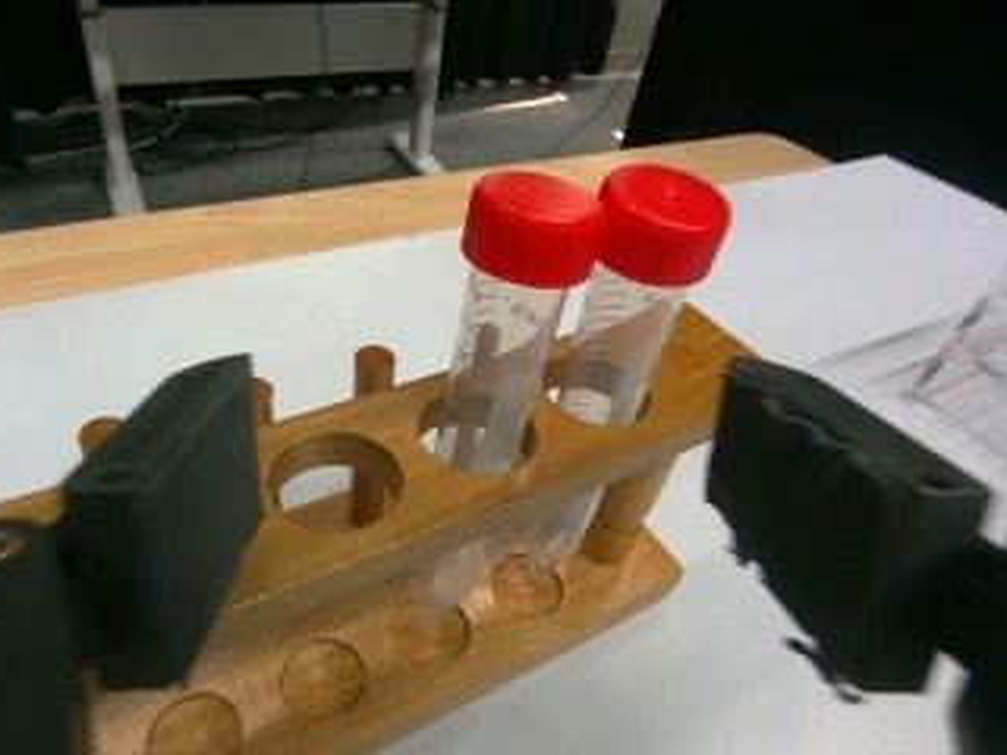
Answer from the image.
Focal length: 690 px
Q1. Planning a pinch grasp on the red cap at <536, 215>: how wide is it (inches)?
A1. 0.8in.

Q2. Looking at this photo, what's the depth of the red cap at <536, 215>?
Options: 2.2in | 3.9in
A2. 3.9in

